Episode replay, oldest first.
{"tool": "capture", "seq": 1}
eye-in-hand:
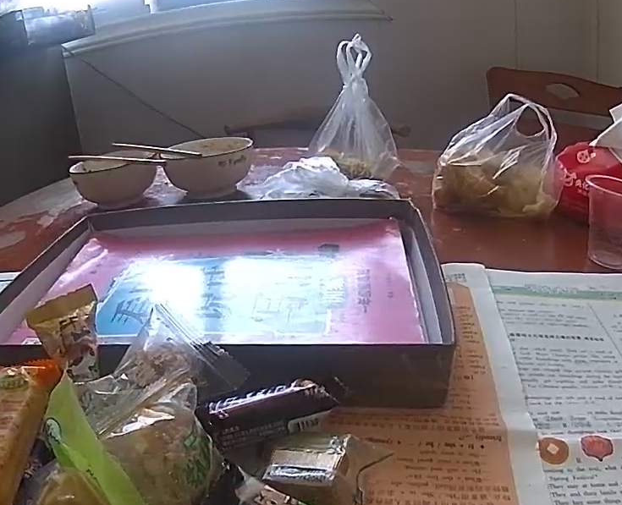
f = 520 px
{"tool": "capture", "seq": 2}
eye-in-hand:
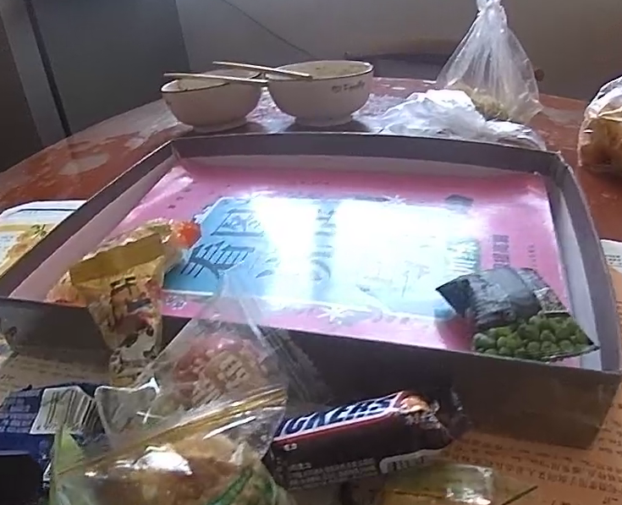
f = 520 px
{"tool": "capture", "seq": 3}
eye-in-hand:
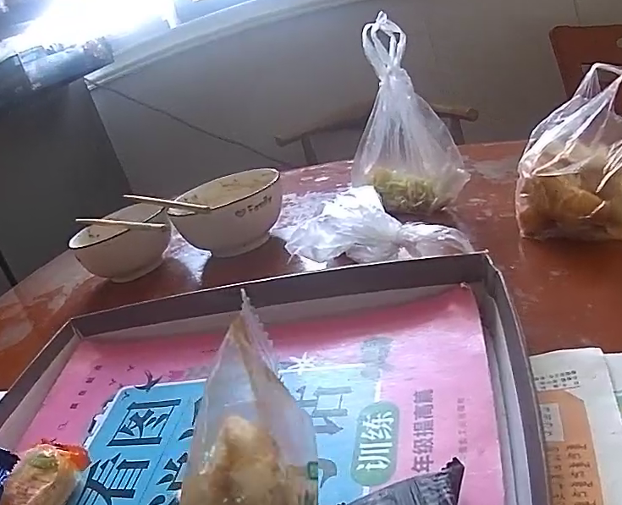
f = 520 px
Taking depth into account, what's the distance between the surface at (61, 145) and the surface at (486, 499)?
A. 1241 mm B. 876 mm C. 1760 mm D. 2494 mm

A. 1241 mm

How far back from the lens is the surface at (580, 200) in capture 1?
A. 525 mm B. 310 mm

A. 525 mm

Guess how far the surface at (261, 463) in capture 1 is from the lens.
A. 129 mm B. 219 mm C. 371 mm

B. 219 mm

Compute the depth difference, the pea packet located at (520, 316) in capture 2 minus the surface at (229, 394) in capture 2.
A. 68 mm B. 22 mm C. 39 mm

C. 39 mm

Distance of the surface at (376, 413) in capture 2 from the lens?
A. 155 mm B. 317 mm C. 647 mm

A. 155 mm

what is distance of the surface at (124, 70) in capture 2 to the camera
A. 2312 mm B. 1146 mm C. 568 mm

B. 1146 mm

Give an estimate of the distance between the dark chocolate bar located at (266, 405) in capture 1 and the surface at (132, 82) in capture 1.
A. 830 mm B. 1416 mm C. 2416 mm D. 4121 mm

B. 1416 mm

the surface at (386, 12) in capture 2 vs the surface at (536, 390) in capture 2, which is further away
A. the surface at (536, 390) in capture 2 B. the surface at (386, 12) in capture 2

B. the surface at (386, 12) in capture 2

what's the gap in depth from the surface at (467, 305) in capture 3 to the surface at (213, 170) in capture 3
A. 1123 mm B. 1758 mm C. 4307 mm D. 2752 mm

A. 1123 mm

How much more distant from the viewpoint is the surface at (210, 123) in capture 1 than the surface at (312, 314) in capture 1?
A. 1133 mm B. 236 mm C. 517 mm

A. 1133 mm

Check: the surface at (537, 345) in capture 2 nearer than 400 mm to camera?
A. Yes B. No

A. Yes

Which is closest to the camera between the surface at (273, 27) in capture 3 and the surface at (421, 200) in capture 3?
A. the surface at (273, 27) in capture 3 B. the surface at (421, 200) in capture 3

B. the surface at (421, 200) in capture 3

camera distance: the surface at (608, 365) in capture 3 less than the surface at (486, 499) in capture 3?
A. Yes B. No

B. No

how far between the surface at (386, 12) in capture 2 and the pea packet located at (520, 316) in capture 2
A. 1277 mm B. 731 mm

A. 1277 mm

